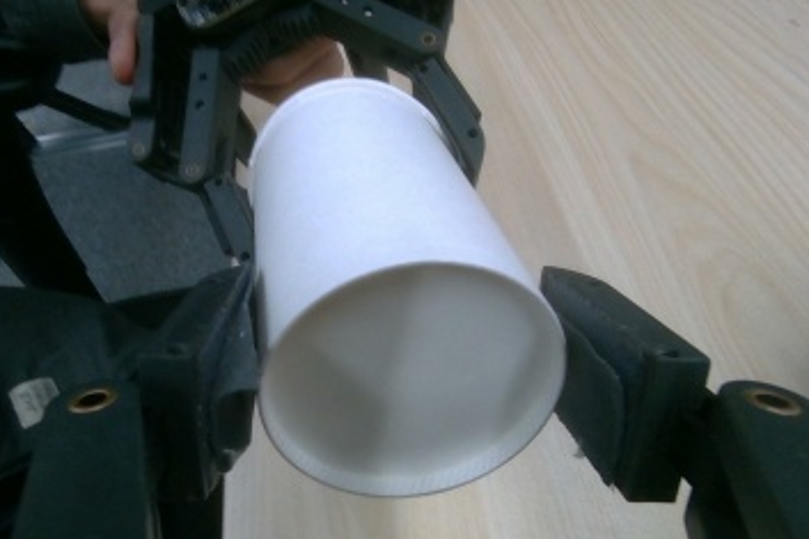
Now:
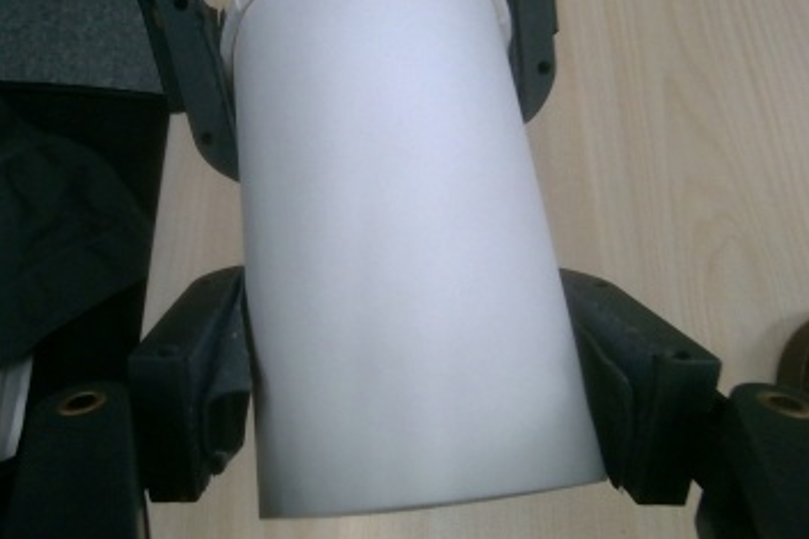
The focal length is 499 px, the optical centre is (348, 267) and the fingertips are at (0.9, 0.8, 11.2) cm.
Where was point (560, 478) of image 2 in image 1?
[444, 423]
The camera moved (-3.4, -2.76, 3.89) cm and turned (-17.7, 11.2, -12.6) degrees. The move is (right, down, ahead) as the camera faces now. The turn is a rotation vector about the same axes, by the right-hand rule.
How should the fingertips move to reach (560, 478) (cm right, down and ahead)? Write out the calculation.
Same point in image 1: (444, 423)
Lens distortion: small
Without the rotation = (444, 423) rotated by (17.7, -11.2, 12.6) degrees = (326, 269)
Parallax in x = 326 − 560 = -234 px
Pixels from centre = 326 − 348 = -22 px
Depth = (focal length × move right − pixels from centre × move ahead) ÷ parallax = (499 × (-3.4) − (-22) × 3.89) ÷ (-234) = (-1696.6 − (-85.58)) ÷ (-234) = -1611.02 ÷ (-234) = 6.9 cm
Right of the camera = (x − centre x) × depth ÷ focal length = (560 − 348) × 6.9 ÷ 499 = 2.9 cm
Down from the camera = (y − centre y) × depth ÷ focal length = (478 − 267) × 6.9 ÷ 499 = 2.9 cm
From the fingertips = (right, down, depth) − fingertips = (2.9, 2.9, 6.9) − (0.9, 0.8, 11.2) = (2.0, 2.1, -4.3) cm
Would closing now pinch that exact spot? maybe
